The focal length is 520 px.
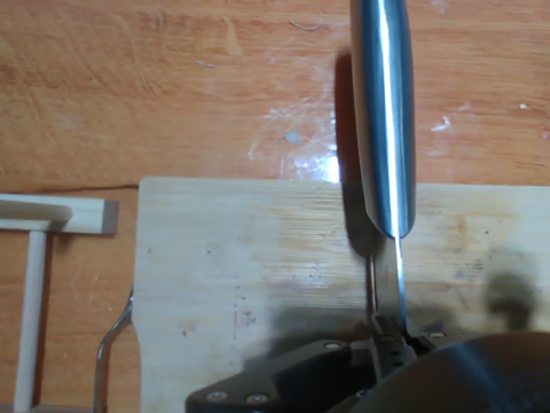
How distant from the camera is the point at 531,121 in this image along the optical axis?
294 millimetres

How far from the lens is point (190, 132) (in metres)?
0.312

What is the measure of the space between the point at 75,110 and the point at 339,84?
15.9 centimetres

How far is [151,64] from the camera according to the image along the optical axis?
31.7cm

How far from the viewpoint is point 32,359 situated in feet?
0.965

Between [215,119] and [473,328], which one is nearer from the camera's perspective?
[473,328]

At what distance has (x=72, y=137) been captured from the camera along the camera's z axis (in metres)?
0.317

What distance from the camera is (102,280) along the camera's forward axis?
1.011ft

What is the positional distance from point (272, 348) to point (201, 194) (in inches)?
3.65

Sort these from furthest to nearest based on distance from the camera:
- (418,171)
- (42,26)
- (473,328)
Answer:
(42,26) > (418,171) > (473,328)

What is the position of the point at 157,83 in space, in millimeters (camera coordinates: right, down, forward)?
(-70, -74, 316)

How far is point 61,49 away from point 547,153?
29.4 centimetres

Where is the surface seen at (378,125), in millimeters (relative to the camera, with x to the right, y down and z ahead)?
(38, -29, 186)

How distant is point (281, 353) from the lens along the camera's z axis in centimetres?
28.0

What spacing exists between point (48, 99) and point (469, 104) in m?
0.250

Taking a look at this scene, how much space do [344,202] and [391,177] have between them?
3.91 inches

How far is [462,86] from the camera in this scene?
11.79 inches

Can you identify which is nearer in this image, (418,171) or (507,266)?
(507,266)

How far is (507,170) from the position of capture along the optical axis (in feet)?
0.964

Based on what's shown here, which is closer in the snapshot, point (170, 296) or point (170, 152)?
point (170, 296)

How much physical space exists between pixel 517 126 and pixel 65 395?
302 mm

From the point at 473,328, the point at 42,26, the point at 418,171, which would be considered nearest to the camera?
the point at 473,328

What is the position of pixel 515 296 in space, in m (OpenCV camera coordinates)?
(0.129, 0.048, 0.272)
